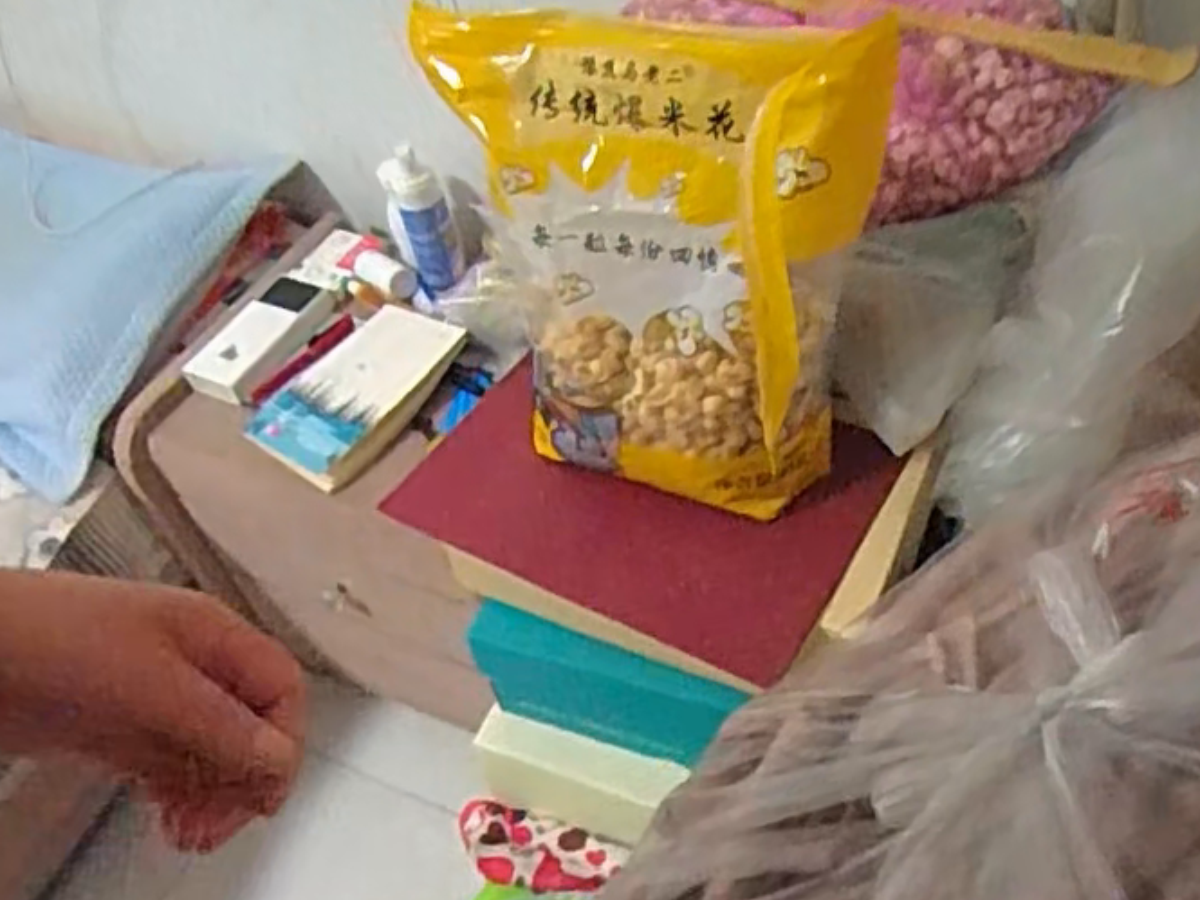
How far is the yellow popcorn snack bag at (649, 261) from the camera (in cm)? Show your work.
Opposite edges: (708, 23), (711, 508)
Actual span ≈ 29.4 cm
Apparent span = √((711 − 708)² + (508 − 23)²) = 485 px
Focal length ≈ 1090 px
Distance = focal length × actual span ÷ apparent span = 1090 × 29.4 ÷ 485 = 66.1 cm
